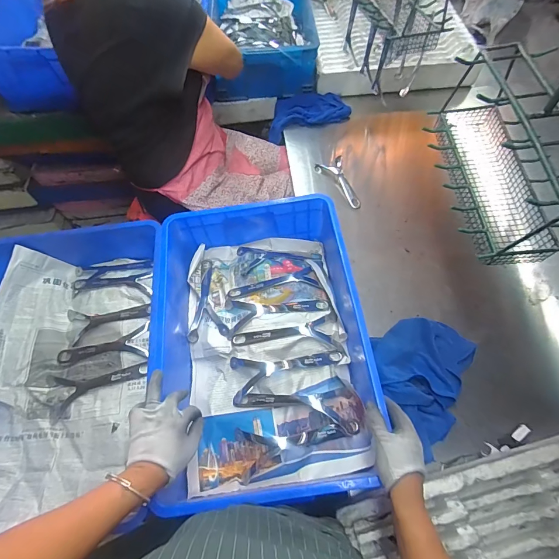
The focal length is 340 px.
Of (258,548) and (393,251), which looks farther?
(393,251)

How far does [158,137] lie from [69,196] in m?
0.967

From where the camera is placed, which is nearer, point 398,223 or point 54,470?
point 54,470

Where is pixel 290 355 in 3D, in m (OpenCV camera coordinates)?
(0.021, 0.149, 0.674)

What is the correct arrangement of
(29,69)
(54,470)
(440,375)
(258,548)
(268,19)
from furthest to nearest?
(268,19) → (29,69) → (440,375) → (54,470) → (258,548)

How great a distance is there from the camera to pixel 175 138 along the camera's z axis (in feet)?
2.677

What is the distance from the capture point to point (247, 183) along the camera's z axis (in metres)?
0.965

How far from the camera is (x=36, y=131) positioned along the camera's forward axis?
1215 millimetres

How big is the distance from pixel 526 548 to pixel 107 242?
933mm

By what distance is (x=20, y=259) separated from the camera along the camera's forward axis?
678mm

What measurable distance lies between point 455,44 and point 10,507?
5.450 ft

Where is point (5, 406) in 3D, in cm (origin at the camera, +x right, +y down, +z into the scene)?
(-49.3, 22.8, 61.6)

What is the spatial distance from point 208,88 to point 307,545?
4.003 feet

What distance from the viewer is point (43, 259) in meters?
0.725

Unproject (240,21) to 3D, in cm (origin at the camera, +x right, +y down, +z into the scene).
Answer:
(-13.9, -92.4, 122.9)

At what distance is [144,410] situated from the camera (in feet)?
1.665

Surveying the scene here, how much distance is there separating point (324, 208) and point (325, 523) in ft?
1.732

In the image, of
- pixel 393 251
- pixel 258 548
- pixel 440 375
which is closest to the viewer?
pixel 258 548

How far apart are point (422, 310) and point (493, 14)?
46.07 inches

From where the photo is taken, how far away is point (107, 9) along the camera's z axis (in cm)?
61.1

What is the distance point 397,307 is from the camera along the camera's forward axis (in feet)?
2.640

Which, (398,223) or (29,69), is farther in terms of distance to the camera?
(29,69)

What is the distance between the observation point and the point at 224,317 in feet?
2.364
